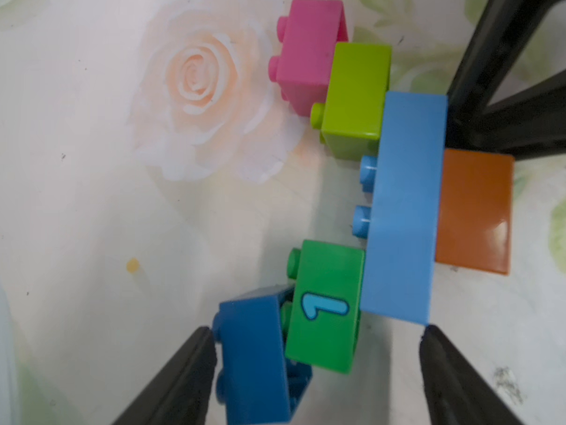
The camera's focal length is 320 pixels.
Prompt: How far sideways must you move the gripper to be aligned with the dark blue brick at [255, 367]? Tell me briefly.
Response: Around 20 millimetres to the left.

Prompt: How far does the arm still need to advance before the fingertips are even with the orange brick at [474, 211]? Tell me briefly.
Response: Something like 13 millimetres.

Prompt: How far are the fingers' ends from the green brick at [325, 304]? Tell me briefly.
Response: About 13 millimetres.

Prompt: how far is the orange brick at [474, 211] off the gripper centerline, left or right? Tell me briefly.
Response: About 44 millimetres to the right.

